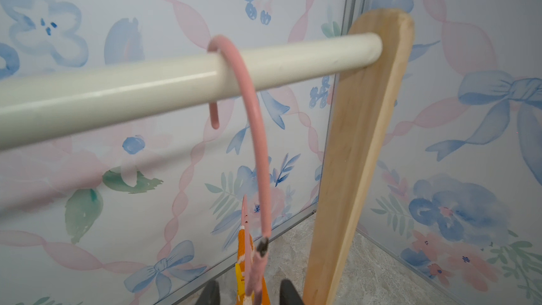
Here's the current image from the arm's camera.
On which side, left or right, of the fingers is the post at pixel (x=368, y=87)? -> right
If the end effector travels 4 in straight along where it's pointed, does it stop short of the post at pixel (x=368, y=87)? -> nope
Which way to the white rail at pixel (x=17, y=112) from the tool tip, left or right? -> left
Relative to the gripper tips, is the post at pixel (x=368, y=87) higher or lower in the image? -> higher
